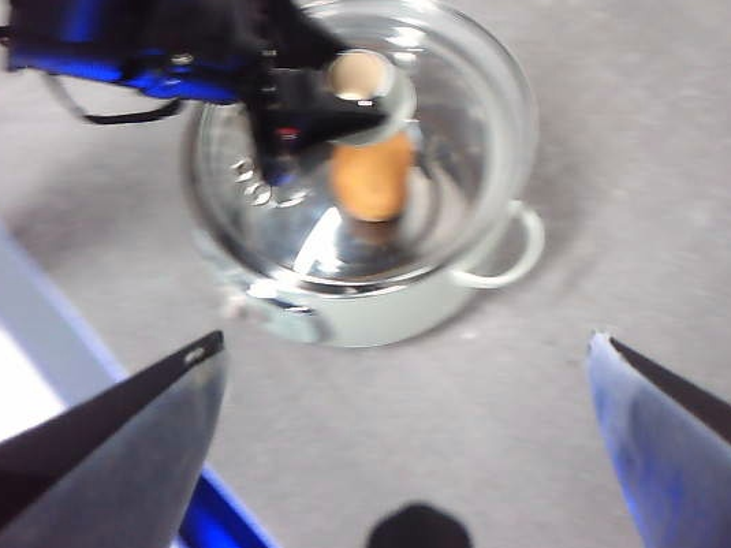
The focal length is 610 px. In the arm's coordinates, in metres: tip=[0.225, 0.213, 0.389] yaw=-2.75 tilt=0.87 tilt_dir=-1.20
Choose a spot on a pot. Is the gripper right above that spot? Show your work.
Pot: at (413, 312)
Going straight down, the gripper lands at: (391, 500)
Offset right in the picture ≈ 0.013 m
Offset up in the picture ≈ 0.117 m
Picture right, in the arm's axes = (cos(yaw), sin(yaw)) = (cos(-2.75), sin(-2.75)) = (-0.924, -0.382)
Picture up, in the arm's axes = (-sin(yaw), cos(yaw)) = (0.382, -0.924)
Move = offset right * picture right + offset up * picture up = 0.013 * (-0.924, -0.382) + 0.117 * (0.382, -0.924) = (0.033, -0.113) m
Target = tip + move = (0.225, 0.213) + (0.033, -0.113) = (0.258, 0.100) m
Distance to move = sqrt(0.033^2 + (-0.113)^2) = 0.118 m
Lined up (within 0.02 m)? 0.118 >= 0.02, so no
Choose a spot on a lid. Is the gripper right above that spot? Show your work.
Lid: at (467, 81)
Going straight down, the gripper lands at: (391, 500)
Offset right in the picture ≈ 0.051 m
Offset up in the picture ≈ 0.278 m
Picture right, in the arm's axes = (cos(yaw), sin(yaw)) = (cos(-2.75), sin(-2.75)) = (-0.924, -0.382)
Picture up, in the arm's axes = (-sin(yaw), cos(yaw)) = (0.382, -0.924)
Move = offset right * picture right + offset up * picture up = 0.051 * (-0.924, -0.382) + 0.278 * (0.382, -0.924) = (0.059, -0.276) m
Target = tip + move = (0.225, 0.213) + (0.059, -0.276) = (0.284, -0.063) m
Distance to move = sqrt(0.059^2 + (-0.276)^2) = 0.282 m
Lined up (within 0.02 m)? 0.282 >= 0.02, so no
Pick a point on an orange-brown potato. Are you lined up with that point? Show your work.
Orange-brown potato: at (370, 183)
Going straight down, the gripper lands at: (391, 500)
Offset right in the picture ≈ -0.021 m
Offset up in the picture ≈ 0.212 m
Picture right, in the arm's axes = (cos(yaw), sin(yaw)) = (cos(-2.75), sin(-2.75)) = (-0.924, -0.382)
Picture up, in the arm's axes = (-sin(yaw), cos(yaw)) = (0.382, -0.924)
Move = offset right * picture right + offset up * picture up = -0.021 * (-0.924, -0.382) + 0.212 * (0.382, -0.924) = (0.100, -0.188) m
Target = tip + move = (0.225, 0.213) + (0.100, -0.188) = (0.325, 0.025) m
Distance to move = sqrt(0.100^2 + (-0.188)^2) = 0.213 m
Lined up (within 0.02 m)? 0.213 >= 0.02, so no
